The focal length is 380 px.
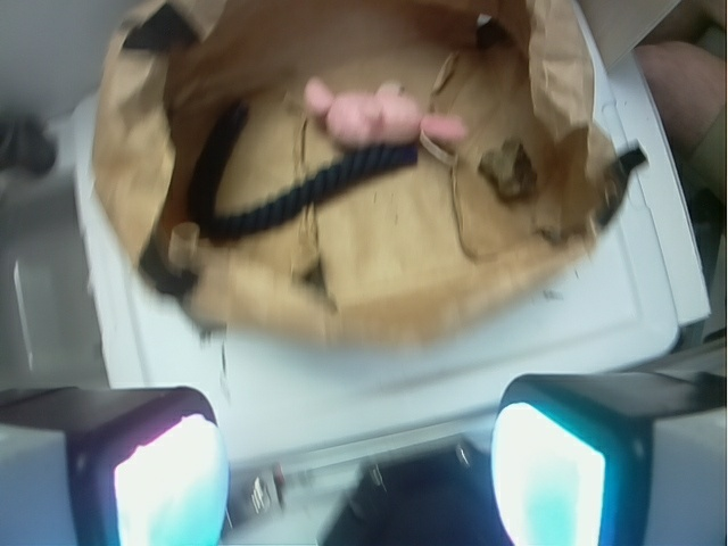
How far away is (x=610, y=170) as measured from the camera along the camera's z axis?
0.480 ft

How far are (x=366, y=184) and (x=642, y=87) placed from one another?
23.6 cm

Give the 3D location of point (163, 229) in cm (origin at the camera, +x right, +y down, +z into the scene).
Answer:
(-7.3, -2.0, 14.9)

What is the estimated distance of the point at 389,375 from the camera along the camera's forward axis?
0.260 meters

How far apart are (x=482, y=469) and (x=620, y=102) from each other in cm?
29.1

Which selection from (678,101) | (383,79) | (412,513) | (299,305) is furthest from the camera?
(678,101)

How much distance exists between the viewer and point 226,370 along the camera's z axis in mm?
264

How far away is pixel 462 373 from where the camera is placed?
0.847 ft

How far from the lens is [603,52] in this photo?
0.263 metres

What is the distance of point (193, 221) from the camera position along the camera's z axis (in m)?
0.261

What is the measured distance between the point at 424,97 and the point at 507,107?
0.060 meters

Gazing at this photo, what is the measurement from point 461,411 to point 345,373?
0.084 m

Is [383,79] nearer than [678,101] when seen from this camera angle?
Yes

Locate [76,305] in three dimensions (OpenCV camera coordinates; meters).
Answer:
(-0.234, 0.024, 0.314)

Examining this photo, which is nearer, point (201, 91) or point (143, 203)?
point (143, 203)

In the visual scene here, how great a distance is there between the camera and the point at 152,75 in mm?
167

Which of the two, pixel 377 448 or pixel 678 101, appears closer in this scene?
pixel 377 448

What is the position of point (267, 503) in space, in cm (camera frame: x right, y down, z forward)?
(-5.4, 15.7, 25.4)

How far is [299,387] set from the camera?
0.262 meters

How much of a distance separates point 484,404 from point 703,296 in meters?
0.189

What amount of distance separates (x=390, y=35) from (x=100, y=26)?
208 millimetres

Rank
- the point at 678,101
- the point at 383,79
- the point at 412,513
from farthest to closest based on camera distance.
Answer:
the point at 678,101 → the point at 383,79 → the point at 412,513

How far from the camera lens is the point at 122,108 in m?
0.165
